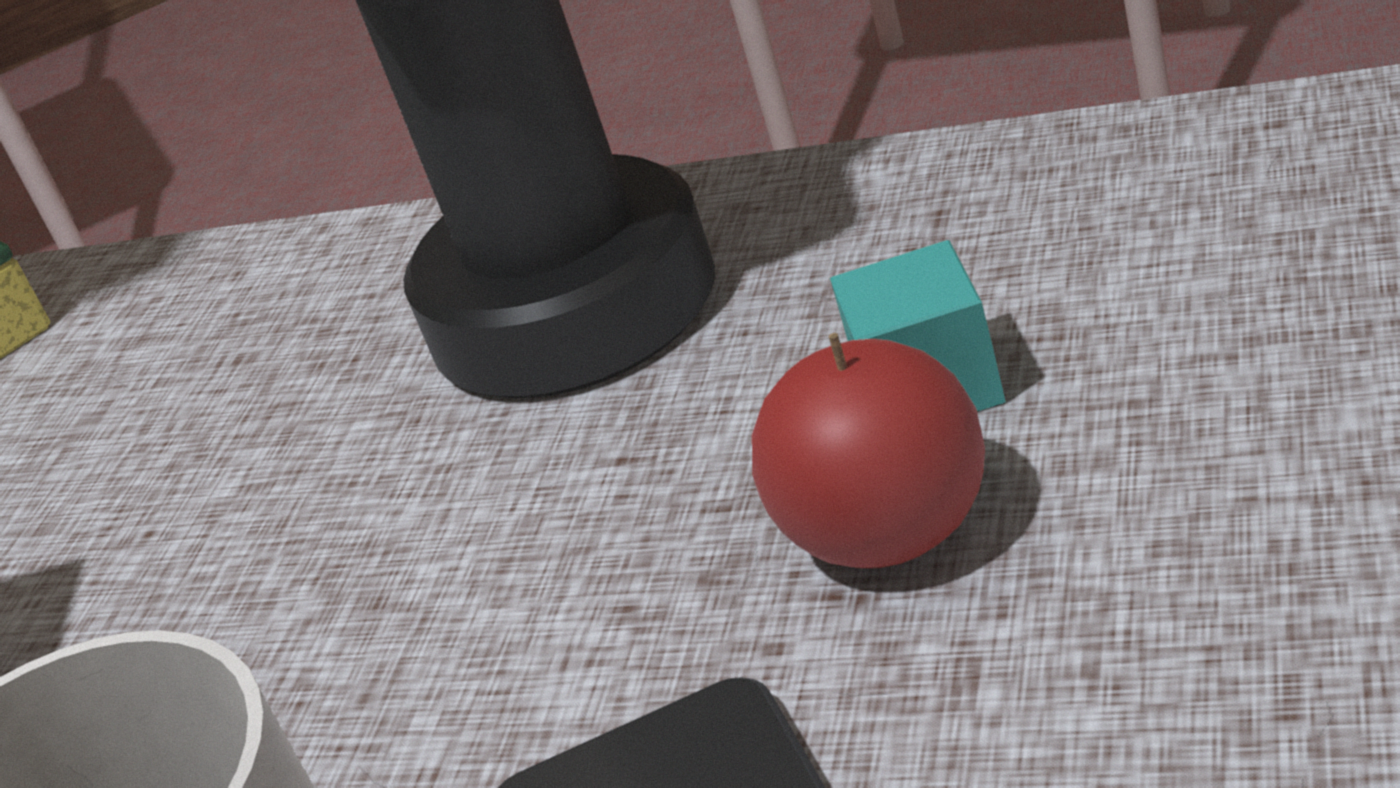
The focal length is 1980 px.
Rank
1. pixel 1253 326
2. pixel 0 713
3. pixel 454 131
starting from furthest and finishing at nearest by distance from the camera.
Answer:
pixel 454 131 > pixel 1253 326 > pixel 0 713

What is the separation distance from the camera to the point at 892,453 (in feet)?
1.600

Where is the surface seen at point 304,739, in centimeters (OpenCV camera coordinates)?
(-10.6, 9.3, 53.1)

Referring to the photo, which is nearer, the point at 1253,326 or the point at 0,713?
the point at 0,713

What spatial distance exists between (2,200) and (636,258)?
91.29 inches

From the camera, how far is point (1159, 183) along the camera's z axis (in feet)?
2.088

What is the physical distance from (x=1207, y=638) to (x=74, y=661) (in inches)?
10.14

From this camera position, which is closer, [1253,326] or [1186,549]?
[1186,549]

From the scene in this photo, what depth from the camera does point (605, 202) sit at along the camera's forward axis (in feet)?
2.067

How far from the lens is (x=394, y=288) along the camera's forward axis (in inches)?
28.38

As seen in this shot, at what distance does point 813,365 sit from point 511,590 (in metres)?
0.115

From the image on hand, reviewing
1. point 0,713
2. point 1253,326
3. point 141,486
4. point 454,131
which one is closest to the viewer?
point 0,713

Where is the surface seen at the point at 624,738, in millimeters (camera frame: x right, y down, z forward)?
(-19, 84, 485)

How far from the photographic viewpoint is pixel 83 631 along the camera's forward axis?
1.969 feet

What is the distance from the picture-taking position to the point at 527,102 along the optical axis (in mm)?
598

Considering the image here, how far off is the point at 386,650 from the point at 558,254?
14.3 centimetres

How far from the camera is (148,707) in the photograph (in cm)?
42.3

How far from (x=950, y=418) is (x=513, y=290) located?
0.592 feet

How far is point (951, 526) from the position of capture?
505mm

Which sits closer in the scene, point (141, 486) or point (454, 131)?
point (454, 131)

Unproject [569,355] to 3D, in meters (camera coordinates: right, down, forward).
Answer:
(-0.041, -0.012, 0.620)

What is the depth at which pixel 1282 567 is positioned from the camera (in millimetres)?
482

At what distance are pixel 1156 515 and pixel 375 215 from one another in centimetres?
37.3
